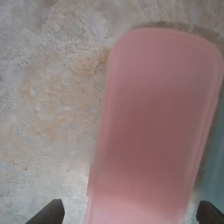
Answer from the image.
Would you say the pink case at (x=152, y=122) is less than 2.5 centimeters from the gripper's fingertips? No
